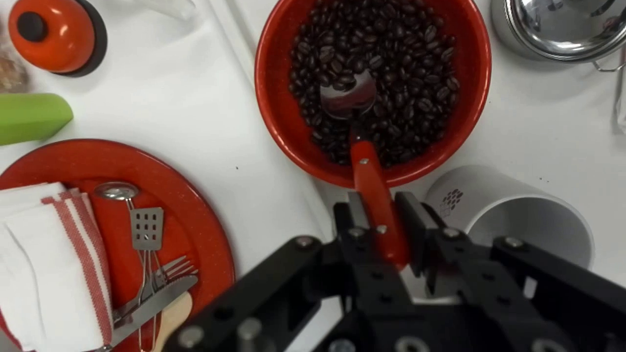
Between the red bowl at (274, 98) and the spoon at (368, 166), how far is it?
It's about 103 mm.
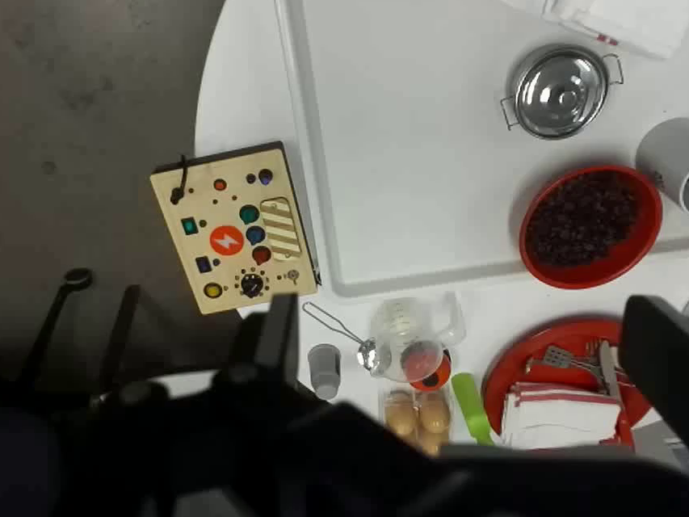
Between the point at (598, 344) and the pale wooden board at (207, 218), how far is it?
It's about 562 mm.
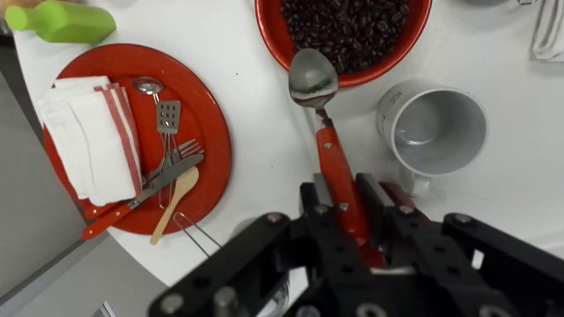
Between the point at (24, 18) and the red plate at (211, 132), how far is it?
It's about 207 mm.
